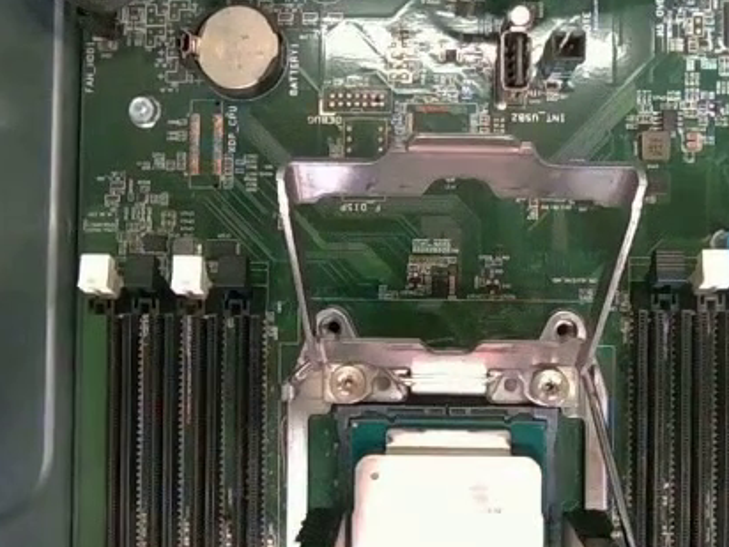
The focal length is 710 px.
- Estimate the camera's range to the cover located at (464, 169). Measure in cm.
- 16.6 centimetres
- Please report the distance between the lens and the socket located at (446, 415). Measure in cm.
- 16.3 centimetres
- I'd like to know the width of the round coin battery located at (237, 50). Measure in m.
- 0.023 metres
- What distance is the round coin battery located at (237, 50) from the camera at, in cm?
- 16.4 centimetres
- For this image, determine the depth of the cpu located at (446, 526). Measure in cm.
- 15.5 centimetres
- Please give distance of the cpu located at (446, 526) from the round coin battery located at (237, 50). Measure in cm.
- 11.9 centimetres
